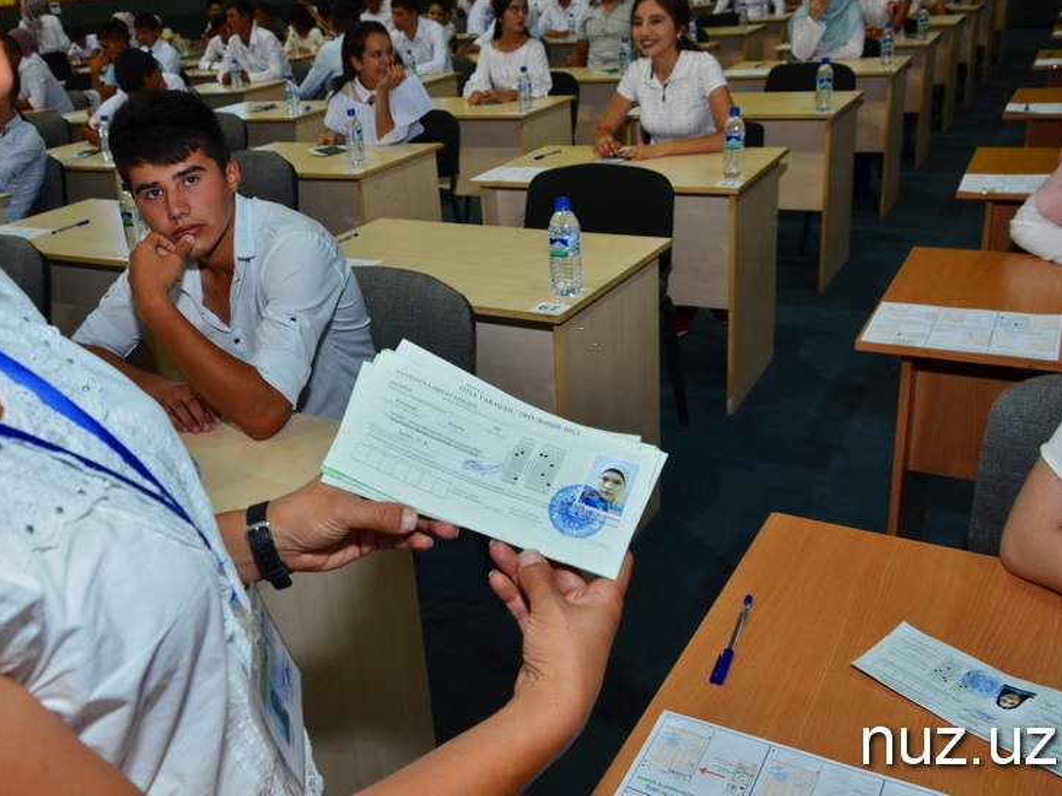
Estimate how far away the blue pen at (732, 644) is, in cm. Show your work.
Edges: (753, 596), (714, 685)
Actual size across the line of sight: about 11.5 cm
Size in pixels = sqrt((753 - 714)^2 + (685 - 596)^2) = 97 px
Focal length: about 930 px
Distance from the camera = focal length * actual size / size in pixels = 930 * 11.5 / 97 = 110.3 cm
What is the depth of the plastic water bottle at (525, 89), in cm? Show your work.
Edges: (522, 66), (526, 113)
Actual size across the line of sight: about 27.1 cm
Size in pixels = sqrt((526 - 522)^2 + (113 - 66)^2) = 47 px
Distance from the camera = focal length * actual size / size in pixels = 930 * 27.1 / 47 = 536.2 cm
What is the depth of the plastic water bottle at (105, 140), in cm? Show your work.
Edges: (102, 121), (107, 163)
Actual size across the line of sight: about 23.5 cm
Size in pixels = sqrt((107 - 102)^2 + (163 - 121)^2) = 42 px
Distance from the camera = focal length * actual size / size in pixels = 930 * 23.5 / 42 = 520.4 cm
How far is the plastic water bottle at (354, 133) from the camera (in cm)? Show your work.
Edges: (350, 108), (358, 165)
Actual size across the line of sight: about 26.2 cm
Size in pixels = sqrt((358 - 350)^2 + (165 - 108)^2) = 58 px
Distance from the camera = focal length * actual size / size in pixels = 930 * 26.2 / 58 = 420.1 cm
